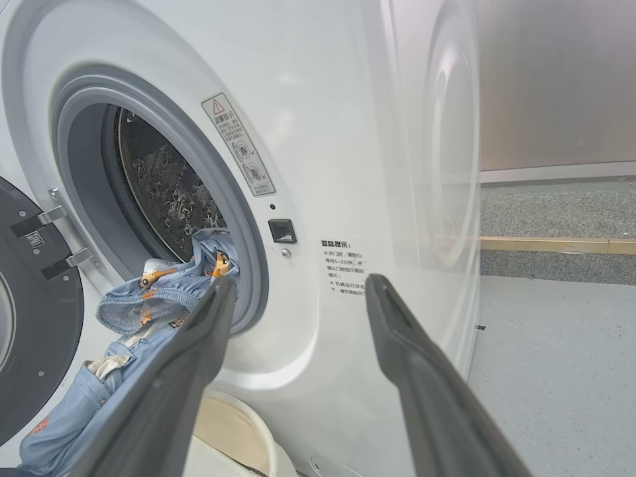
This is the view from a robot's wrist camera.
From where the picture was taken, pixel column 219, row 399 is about 46.7 cm away.
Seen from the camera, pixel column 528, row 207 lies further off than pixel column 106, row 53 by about 62.5 cm.
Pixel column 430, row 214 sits 28.7 cm from the camera.
